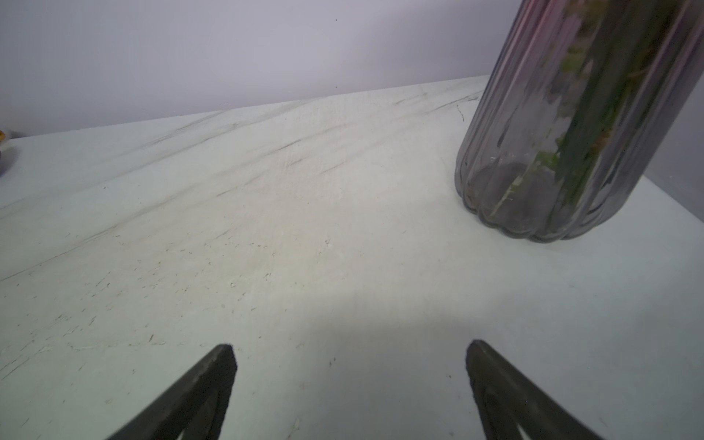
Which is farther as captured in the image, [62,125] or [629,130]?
[62,125]

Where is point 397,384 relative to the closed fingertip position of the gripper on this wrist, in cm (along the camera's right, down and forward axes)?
(2.5, 3.1, 3.3)

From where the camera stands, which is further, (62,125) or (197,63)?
(62,125)

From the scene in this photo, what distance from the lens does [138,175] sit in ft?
0.948

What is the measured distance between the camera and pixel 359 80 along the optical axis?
1.275 ft

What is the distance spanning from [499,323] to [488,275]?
1.14 inches

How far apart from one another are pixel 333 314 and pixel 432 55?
0.377 meters

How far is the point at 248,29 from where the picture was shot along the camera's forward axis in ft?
1.132

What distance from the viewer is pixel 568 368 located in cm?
12.4

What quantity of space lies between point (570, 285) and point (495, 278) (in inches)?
1.64

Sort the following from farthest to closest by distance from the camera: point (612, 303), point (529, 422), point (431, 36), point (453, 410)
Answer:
point (431, 36) → point (612, 303) → point (453, 410) → point (529, 422)

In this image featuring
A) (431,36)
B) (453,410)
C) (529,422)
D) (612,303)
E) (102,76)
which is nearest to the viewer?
(529,422)

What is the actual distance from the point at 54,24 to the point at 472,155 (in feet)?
1.831

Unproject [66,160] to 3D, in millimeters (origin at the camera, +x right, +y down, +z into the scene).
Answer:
(-380, -68, 333)

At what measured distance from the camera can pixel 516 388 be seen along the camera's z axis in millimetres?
69

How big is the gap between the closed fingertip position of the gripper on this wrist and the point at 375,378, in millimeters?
49

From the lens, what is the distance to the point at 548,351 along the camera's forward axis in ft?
0.425

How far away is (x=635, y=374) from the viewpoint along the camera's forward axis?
11.9cm

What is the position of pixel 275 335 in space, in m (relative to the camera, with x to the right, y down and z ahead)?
(-0.044, 0.069, 0.151)

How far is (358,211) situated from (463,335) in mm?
112

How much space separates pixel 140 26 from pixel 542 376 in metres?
0.544

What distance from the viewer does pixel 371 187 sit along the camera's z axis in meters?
0.229

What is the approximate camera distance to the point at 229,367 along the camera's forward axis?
0.095 meters

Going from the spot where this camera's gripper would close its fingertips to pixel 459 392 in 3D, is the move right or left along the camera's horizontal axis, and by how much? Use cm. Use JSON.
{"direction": "right", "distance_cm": 5.5}

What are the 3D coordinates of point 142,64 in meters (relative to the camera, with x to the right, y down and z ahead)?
(-0.310, -0.211, 0.372)

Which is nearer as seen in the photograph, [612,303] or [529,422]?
[529,422]

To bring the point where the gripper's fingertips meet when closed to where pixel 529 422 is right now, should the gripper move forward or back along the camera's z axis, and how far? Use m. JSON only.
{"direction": "back", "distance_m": 0.031}
